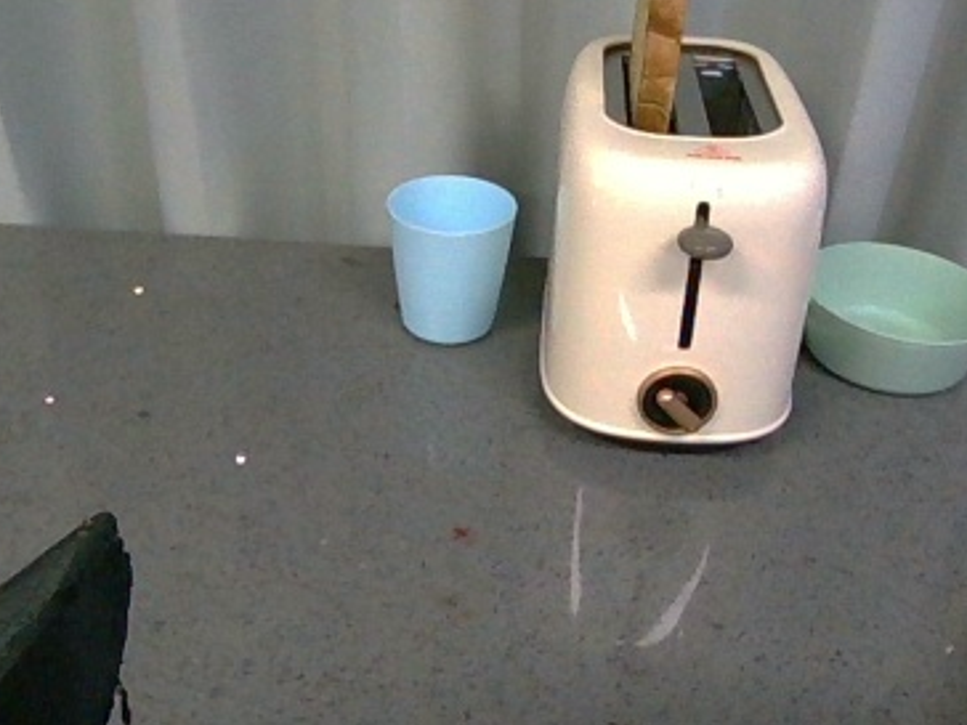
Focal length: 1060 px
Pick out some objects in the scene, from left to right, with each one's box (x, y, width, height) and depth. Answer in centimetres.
blue cup: [388, 175, 130, 170]; 59.8 cm
cream toaster: [539, 37, 287, 409]; 48.9 cm

